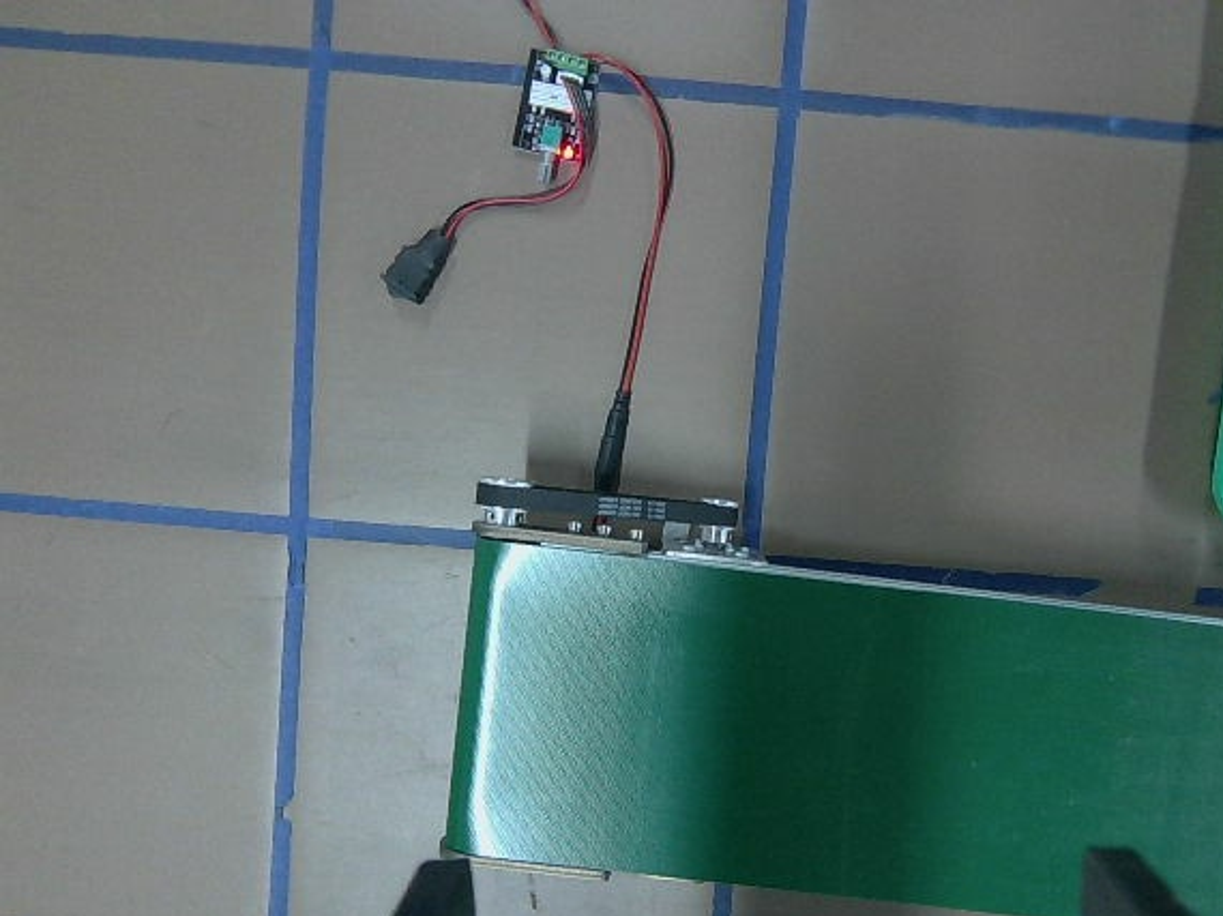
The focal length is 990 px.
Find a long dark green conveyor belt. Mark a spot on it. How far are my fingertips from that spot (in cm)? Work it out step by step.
Where the fingertips would meet: at (769, 875), depth ≈ 16.0 cm
Long dark green conveyor belt: at (794, 730), depth ≈ 45.9 cm
Ahead = object depth - fingertip depth = 45.9 - 16.0 = 29.9 cm
Right of the fingertips ≈ 3.5 cm
Down from the fingertips ≈ 4.0 cm
Straight-line distance = √(ahead² + right² + down²) = √(29.9² + 3.5² + 4.0²) = 30.4 cm
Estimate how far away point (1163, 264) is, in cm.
51.5
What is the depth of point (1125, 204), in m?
0.51
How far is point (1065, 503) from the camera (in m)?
0.53
